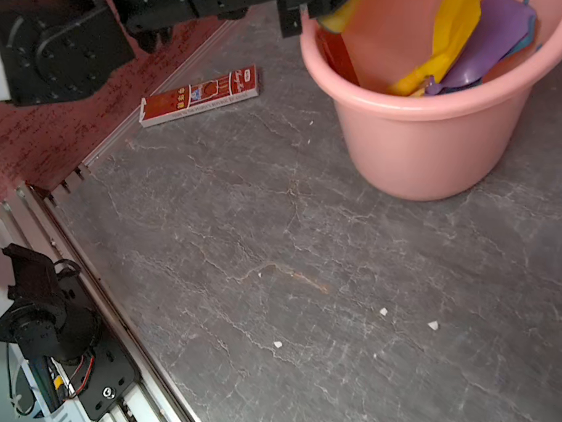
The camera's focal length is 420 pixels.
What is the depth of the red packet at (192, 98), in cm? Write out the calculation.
Actual size ≈ 19.2 cm
Edges: (140, 114), (257, 79)
Size in pixels = √((257 - 140)² + (114 - 79)²) = 122 px
Distance = focal length · actual size / size in pixels = 420 · 19.2 / 122 = 66.1 cm
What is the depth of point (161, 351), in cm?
48.5
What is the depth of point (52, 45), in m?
0.243
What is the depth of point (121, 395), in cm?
47.0
